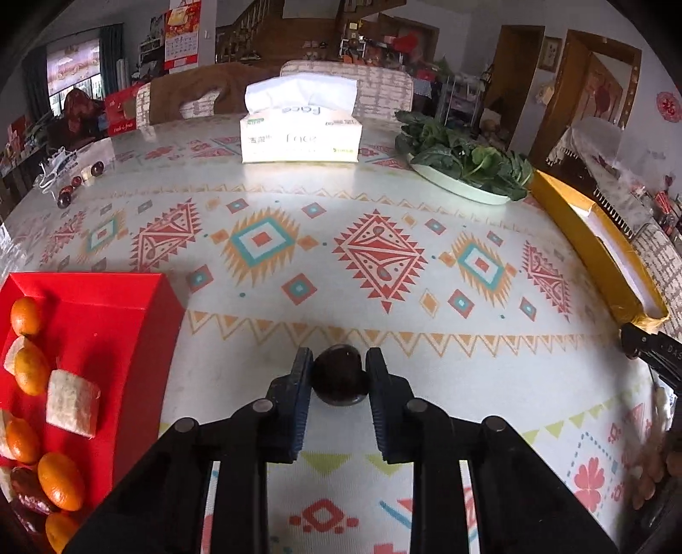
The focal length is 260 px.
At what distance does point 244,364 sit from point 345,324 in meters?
0.062

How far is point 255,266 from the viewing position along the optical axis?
0.568 ft

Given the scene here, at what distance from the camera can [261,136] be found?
24.4 centimetres

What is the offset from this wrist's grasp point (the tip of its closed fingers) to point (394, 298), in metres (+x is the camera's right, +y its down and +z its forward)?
(0.036, -0.027, 0.038)

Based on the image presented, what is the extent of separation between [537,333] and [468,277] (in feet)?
0.248

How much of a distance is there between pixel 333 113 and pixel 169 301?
26.5 cm

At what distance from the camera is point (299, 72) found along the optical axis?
55.8 cm

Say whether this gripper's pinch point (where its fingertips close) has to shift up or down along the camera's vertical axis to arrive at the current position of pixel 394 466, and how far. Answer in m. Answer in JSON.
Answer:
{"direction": "down", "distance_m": 0.051}

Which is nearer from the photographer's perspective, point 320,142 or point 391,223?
point 391,223

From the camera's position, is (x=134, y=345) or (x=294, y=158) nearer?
(x=134, y=345)

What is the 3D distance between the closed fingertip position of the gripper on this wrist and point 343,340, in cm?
1.6

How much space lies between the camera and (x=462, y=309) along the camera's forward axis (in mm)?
169

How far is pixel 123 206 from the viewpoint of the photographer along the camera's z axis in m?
0.210

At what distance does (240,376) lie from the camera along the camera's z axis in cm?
12.4

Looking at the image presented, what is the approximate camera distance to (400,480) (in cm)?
9.8

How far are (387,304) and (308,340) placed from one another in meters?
0.056

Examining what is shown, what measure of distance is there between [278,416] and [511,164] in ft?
1.224

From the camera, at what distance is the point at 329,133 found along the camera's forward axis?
25.6 centimetres

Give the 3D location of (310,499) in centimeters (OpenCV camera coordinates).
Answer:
(-1.3, 9.6, 8.9)

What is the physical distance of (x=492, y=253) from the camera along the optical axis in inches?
8.50

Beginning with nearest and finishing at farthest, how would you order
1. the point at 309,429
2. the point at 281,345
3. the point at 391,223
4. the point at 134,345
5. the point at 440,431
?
1. the point at 440,431
2. the point at 134,345
3. the point at 309,429
4. the point at 281,345
5. the point at 391,223

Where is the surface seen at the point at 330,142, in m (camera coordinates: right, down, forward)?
(-0.010, -0.164, 0.266)

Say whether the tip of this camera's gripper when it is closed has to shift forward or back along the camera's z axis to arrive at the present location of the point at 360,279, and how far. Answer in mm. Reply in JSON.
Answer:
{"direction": "forward", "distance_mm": 45}

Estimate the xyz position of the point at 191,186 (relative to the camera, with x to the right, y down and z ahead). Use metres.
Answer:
(-0.161, -0.109, 0.236)

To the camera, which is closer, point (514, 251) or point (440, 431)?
point (440, 431)

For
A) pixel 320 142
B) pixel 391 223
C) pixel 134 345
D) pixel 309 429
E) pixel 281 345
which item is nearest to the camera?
pixel 134 345

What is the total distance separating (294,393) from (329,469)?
51mm
